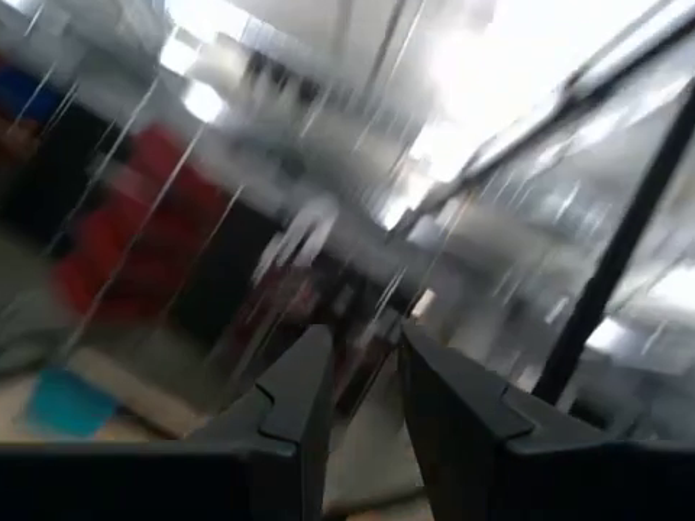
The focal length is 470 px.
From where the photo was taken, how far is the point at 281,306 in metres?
3.559

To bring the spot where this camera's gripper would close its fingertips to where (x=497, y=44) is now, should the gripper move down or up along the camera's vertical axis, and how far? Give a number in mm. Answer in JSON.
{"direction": "up", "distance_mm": 1252}

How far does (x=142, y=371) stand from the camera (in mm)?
3289

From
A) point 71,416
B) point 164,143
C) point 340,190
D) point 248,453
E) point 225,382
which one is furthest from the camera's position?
point 340,190

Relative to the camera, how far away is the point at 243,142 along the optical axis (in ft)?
11.963

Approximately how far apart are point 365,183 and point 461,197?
0.781 m

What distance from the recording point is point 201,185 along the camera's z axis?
347.3cm

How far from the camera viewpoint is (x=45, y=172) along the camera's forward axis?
3.486 meters

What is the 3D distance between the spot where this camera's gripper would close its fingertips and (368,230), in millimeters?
3612

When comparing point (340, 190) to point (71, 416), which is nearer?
point (71, 416)

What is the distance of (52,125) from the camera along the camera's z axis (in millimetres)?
3519

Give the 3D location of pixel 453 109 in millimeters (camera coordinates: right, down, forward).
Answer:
(732, -1047, 3284)

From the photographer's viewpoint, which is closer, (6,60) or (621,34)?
(621,34)

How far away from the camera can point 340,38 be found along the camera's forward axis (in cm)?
334.3

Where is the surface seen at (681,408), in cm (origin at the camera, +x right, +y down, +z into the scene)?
(214.0, 95.4, 307.2)

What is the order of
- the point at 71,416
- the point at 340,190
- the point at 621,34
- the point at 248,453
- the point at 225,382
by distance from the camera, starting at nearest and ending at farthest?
the point at 248,453
the point at 71,416
the point at 621,34
the point at 225,382
the point at 340,190

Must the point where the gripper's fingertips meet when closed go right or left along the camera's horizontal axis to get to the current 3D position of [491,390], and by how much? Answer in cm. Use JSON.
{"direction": "right", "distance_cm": 1.7}

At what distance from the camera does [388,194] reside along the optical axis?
3.751 meters

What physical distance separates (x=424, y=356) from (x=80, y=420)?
695 mm

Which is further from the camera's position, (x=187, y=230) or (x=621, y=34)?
(x=187, y=230)

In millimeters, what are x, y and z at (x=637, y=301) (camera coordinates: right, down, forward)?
(2021, 288, 3338)

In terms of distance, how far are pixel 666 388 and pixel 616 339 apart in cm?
41.5

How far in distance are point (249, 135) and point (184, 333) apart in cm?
160.7

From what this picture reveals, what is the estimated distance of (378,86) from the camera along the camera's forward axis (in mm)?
3477

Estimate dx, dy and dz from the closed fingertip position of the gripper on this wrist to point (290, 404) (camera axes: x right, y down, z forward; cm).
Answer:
(-1.3, 0.1, -4.2)

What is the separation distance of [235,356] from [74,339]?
3.595 ft

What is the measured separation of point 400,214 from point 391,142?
0.588 m
